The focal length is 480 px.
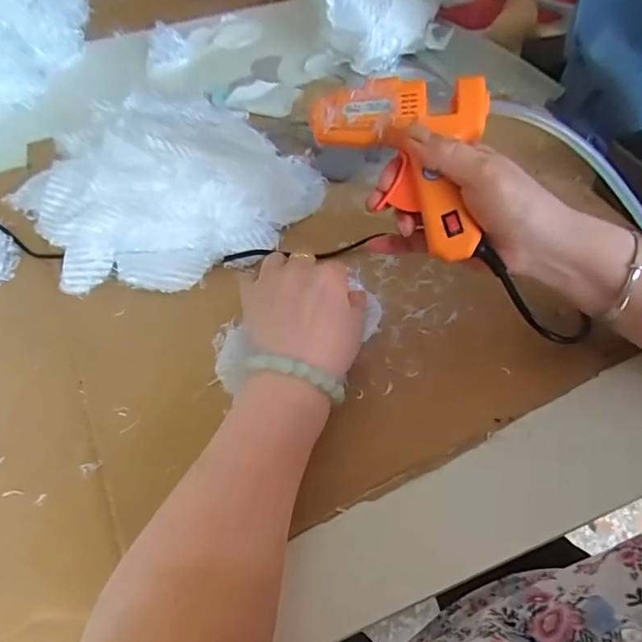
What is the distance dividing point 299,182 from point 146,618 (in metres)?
0.414

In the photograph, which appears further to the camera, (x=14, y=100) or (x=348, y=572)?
(x=14, y=100)

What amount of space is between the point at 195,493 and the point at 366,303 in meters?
0.212

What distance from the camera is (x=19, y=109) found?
0.690 metres

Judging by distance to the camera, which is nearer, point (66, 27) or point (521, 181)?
point (521, 181)

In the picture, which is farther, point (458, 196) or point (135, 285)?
point (135, 285)

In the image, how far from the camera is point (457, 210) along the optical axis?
318 mm

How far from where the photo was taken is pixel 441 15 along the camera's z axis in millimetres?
688

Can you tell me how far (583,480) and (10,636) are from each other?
0.365 m

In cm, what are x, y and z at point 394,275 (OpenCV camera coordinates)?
(6.4, -3.7, 42.0)

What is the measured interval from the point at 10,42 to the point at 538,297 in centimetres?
73.4

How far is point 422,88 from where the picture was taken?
317 mm

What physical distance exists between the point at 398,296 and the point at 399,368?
7.2 cm

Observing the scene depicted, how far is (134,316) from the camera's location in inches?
16.43

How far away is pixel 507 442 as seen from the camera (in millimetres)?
322

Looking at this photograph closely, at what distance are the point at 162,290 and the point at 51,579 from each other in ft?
0.752

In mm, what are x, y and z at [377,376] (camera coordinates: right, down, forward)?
(43, 43, 357)

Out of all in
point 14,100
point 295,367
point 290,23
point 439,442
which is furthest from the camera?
point 290,23

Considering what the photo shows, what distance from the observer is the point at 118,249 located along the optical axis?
43.9cm

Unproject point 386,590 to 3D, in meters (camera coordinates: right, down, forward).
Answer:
(0.046, 0.188, 0.316)

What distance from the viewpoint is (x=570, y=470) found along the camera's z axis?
0.309m

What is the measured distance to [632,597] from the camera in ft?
0.672

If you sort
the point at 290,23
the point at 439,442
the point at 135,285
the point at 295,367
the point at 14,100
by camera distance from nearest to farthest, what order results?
1. the point at 295,367
2. the point at 439,442
3. the point at 135,285
4. the point at 14,100
5. the point at 290,23
